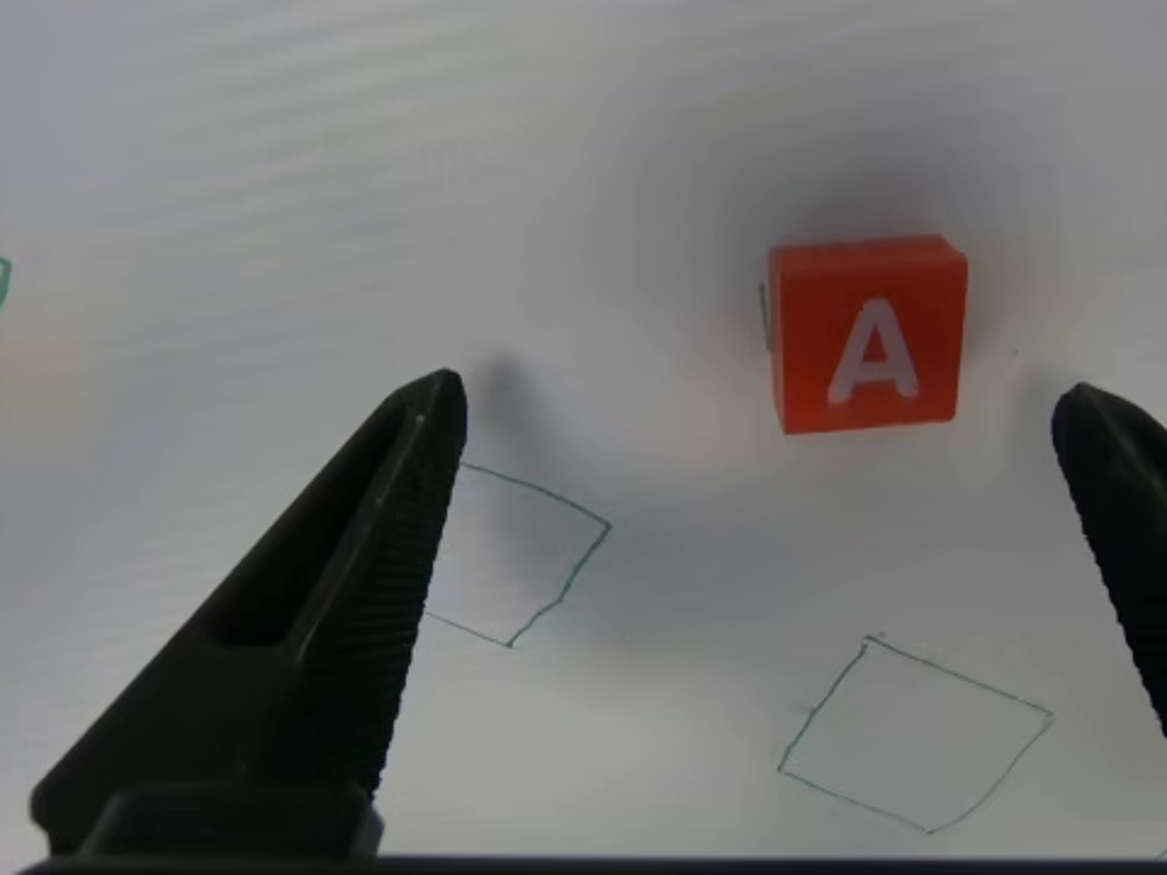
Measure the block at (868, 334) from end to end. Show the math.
Actual span ≈ 2.9 cm
Endpoints: (772, 342), (961, 327)
Span in pixels = √((961 - 772)² + (342 - 327)²) = 190 px
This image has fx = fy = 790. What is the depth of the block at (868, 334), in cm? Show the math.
Depth = focal length · actual span / span in pixels = 790 · 2.9 / 190 = 12.1 cm
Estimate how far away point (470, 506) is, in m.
0.151
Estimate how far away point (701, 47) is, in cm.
11.6
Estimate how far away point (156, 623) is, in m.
0.162
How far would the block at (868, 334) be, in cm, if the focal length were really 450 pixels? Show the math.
Depth = focal length · actual span / span in pixels = 450 · 2.9 / 190 = 6.9 cm
